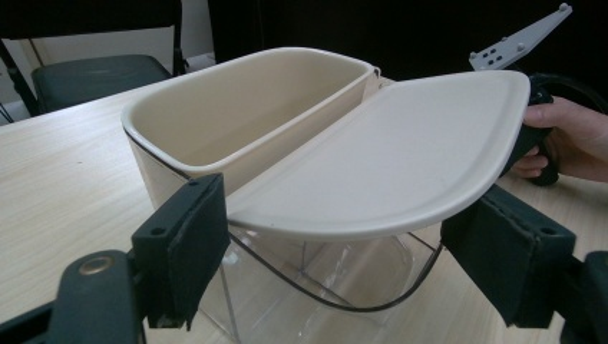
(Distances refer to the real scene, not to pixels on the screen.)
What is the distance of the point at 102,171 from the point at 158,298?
306mm

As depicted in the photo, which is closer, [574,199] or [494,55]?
[494,55]

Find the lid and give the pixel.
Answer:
(400, 151)

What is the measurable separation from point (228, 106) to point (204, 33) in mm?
1821

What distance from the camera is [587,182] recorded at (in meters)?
0.36

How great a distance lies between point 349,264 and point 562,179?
29.4cm

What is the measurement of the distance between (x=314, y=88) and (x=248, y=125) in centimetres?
5.8

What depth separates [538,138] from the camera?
0.931ft

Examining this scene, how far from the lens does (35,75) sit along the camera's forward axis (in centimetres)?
100.4

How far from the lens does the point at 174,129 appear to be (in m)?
0.18

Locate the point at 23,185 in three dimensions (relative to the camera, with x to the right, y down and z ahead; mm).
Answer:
(-265, 13, 291)

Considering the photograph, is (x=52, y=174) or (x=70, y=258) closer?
(x=70, y=258)

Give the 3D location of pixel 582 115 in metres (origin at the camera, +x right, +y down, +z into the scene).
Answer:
(0.242, -0.049, 0.268)

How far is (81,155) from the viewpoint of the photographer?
33.3 cm

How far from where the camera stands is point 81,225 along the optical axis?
10.23 inches

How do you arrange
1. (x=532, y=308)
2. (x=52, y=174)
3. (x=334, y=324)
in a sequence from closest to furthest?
(x=532, y=308)
(x=334, y=324)
(x=52, y=174)

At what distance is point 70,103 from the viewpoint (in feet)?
2.85

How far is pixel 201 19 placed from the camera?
5.650 feet
